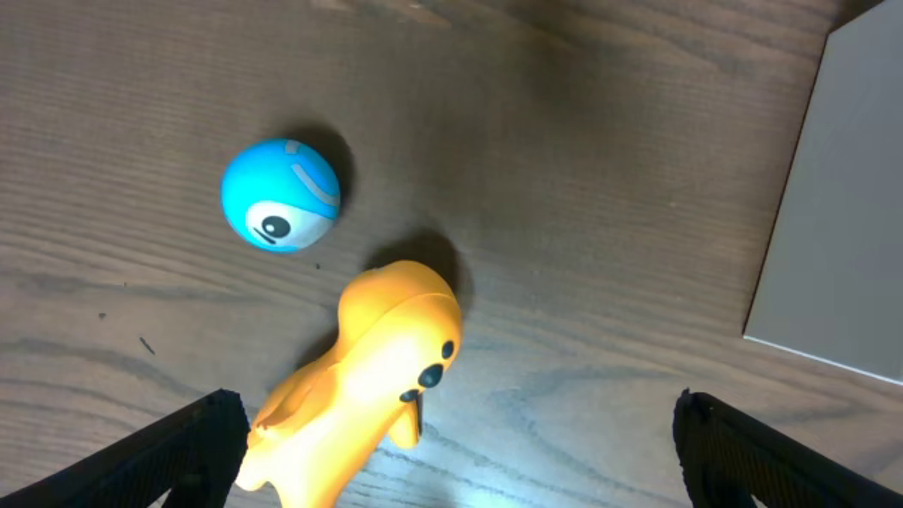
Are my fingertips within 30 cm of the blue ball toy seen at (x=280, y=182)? yes
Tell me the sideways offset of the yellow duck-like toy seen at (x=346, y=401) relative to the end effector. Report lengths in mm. left by 49 mm
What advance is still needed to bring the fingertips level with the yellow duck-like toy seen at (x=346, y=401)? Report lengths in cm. 8.8 cm
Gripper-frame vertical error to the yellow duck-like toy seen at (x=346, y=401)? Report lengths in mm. down by 80 mm
